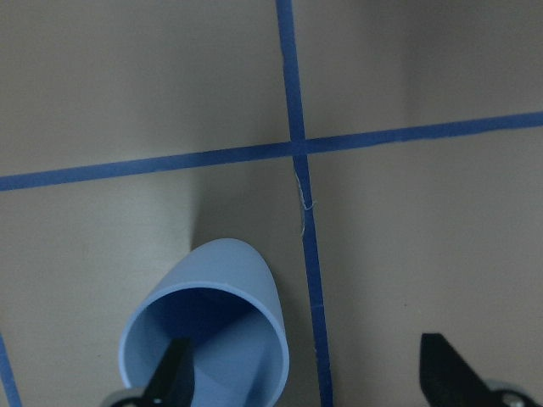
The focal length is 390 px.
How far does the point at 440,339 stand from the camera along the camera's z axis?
0.138 metres

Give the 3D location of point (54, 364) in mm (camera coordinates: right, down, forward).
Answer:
(-166, 121, 298)

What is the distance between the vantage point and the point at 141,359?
196 millimetres

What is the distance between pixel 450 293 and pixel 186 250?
19.5 centimetres

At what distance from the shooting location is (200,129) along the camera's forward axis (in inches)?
10.32

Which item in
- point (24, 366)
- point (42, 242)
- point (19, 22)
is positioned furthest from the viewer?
point (24, 366)

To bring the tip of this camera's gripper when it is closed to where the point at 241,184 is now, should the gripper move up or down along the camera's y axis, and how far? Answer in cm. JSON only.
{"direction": "up", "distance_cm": 7.2}

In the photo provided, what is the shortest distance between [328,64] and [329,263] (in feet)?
0.445

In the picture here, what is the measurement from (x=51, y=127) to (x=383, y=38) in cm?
22.5

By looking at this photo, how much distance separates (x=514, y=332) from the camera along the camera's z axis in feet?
0.970

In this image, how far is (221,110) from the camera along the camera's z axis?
0.260 meters

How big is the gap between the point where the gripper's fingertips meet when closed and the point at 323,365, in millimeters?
156

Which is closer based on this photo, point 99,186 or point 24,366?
point 99,186

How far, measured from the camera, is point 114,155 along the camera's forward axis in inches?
10.45

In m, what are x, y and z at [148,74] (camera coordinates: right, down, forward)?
(-0.081, -0.085, 0.254)

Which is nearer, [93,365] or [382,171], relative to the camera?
[382,171]

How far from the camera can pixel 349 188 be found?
272mm

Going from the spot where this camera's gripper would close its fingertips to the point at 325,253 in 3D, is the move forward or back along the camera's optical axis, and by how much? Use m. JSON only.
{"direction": "forward", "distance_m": 0.121}

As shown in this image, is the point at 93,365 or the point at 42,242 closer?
the point at 42,242

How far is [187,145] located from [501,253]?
235 mm

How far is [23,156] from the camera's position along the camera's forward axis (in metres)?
0.265

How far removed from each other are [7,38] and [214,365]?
242 millimetres

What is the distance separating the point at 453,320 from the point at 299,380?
0.124 metres

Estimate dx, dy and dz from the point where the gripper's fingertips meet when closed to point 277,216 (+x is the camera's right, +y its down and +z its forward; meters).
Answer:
(-0.010, -0.049, 0.115)

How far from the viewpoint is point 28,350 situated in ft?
0.969

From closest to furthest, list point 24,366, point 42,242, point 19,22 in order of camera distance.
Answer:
point 19,22 < point 42,242 < point 24,366

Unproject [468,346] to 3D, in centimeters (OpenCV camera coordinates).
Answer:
(14.8, 10.7, 29.8)
